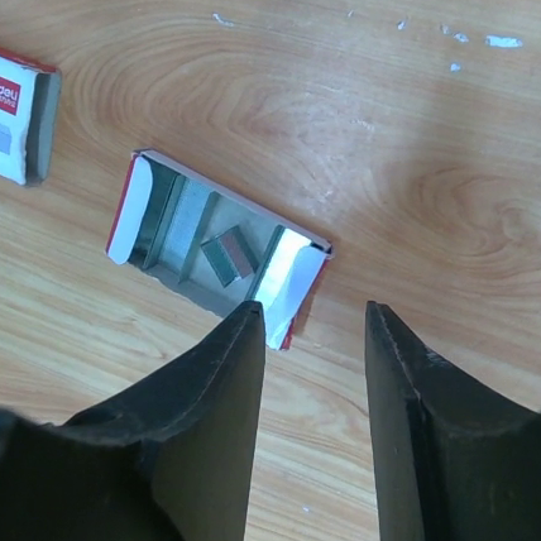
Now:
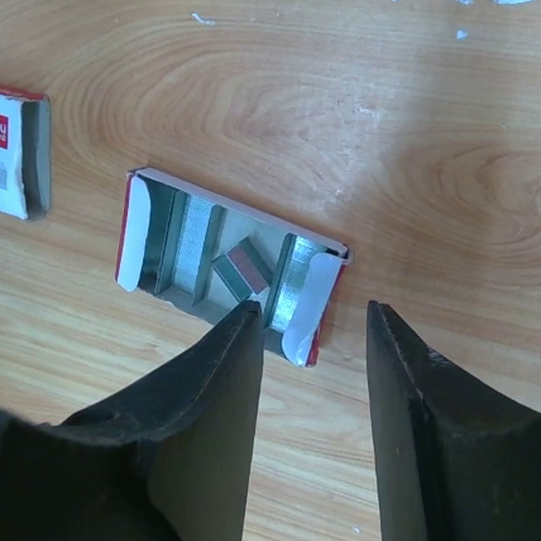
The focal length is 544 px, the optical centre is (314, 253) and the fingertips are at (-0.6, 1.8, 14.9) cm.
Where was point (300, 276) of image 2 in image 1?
[283, 266]
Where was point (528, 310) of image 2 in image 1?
[485, 317]
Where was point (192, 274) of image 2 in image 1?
[181, 255]
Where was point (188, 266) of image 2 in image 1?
[177, 246]
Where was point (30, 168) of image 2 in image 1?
[34, 136]
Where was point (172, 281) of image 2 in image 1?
[159, 259]
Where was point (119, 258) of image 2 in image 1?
[112, 233]
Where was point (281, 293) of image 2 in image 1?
[264, 281]
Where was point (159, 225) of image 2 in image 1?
[157, 205]
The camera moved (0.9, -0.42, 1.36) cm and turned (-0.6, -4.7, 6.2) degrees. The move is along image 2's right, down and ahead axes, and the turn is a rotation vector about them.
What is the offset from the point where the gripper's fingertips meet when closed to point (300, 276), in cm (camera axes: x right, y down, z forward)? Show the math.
Match in image 1: (283, 266)
Lens distortion: small
Corrected for the turn = (283, 266) rotated by (0.6, 4.7, -6.2) degrees = (329, 261)
Shift in x = 329 - 300 = 29 px
Pixels from centre = 329 - 314 = 15 px
Depth = (focal length * move right - pixels from centre * move ahead) / shift = (544 * 0.9 - 15 * 1.36) / 29 = (489.6 - 20.4) / 29 = 469.2 / 29 = 16.2 cm
Right of the camera = (x - centre x) * depth / focal length = (300 - 314) * 16.2 / 544 = -0.4 cm
Down from the camera = (y - centre y) * depth / focal length = (276 - 253) * 16.2 / 544 = 0.7 cm
Offset = (right, down, depth) - fingertips = (-0.4, 0.7, 16.2) - (-0.6, 1.8, 14.9) = (0.2, -1.1, 1.3) cm
Between the fingers? no
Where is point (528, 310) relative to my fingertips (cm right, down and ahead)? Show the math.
Match in image 1: (485, 317)
Lens distortion: small
Corrected for the turn = (485, 317) rotated by (0.6, 4.7, -6.2) degrees = (541, 291)
Shift in y = 291 - 310 = -19 px
Pixels from centre = 291 - 253 = 38 px
Depth = (focal length * move down - pixels from centre * move ahead) / shift = (544 * (-0.42) - 38 * 1.36) / (-19) = (-228.48 - 51.68) / (-19) = -280.16 / (-19) = 14.7 cm
Right of the camera = (x - centre x) * depth / focal length = (528 - 314) * 14.7 / 544 = 5.8 cm
Down from the camera = (y - centre y) * depth / focal length = (310 - 253) * 14.7 / 544 = 1.5 cm
Offset = (right, down, depth) - fingertips = (5.8, 1.5, 14.7) - (-0.6, 1.8, 14.9) = (6.4, -0.3, -0.2) cm
Between the fingers? no
